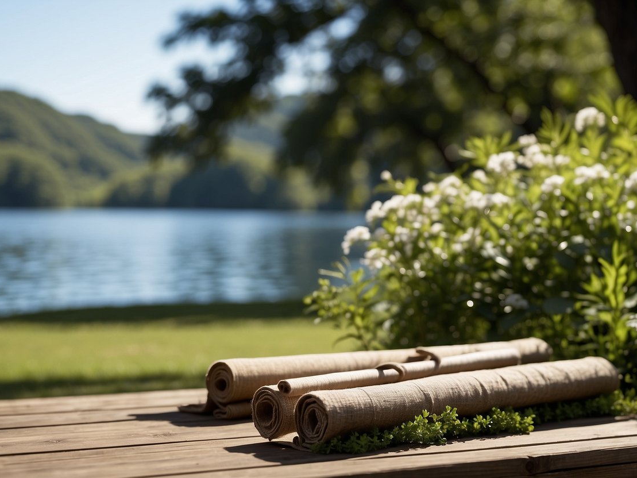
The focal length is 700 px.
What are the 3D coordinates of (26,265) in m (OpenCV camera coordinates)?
(-16.42, 1.47, 39.23)

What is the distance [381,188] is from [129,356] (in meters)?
6.35

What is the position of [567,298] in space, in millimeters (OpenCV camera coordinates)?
(1508, 361, 4278)

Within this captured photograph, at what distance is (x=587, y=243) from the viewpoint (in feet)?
14.2

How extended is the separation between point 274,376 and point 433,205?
6.87 feet

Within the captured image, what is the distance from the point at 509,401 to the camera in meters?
3.02

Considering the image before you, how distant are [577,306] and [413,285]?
3.54ft

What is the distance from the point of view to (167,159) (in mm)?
18714

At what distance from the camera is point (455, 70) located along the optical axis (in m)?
18.7

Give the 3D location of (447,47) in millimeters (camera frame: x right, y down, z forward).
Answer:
(3275, -4855, 17841)

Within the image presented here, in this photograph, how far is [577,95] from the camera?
762 inches

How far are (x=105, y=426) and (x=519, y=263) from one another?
273 centimetres

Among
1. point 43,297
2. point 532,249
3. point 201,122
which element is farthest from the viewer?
point 43,297

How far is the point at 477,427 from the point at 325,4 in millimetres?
16805

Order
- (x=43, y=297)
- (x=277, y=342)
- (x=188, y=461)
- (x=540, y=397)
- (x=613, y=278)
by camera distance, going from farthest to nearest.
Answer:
1. (x=43, y=297)
2. (x=277, y=342)
3. (x=613, y=278)
4. (x=540, y=397)
5. (x=188, y=461)

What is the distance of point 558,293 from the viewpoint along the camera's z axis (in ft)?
14.7

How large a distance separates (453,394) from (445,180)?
230 centimetres

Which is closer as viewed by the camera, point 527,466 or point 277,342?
point 527,466

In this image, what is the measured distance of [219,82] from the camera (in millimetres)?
17687

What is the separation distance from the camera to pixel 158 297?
25.8 metres

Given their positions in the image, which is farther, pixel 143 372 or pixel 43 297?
pixel 43 297

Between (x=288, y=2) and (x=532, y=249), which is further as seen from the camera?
(x=288, y=2)

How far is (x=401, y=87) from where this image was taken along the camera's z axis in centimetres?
2075
